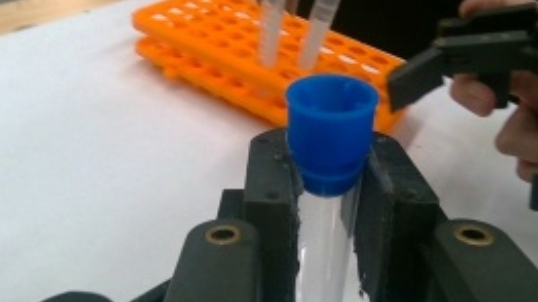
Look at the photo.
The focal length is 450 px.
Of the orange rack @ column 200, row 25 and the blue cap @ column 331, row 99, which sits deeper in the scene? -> orange rack
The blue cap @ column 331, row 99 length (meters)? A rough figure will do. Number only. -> 0.03
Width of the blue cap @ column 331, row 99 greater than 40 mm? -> no
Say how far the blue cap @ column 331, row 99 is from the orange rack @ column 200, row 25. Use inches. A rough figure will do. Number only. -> 13
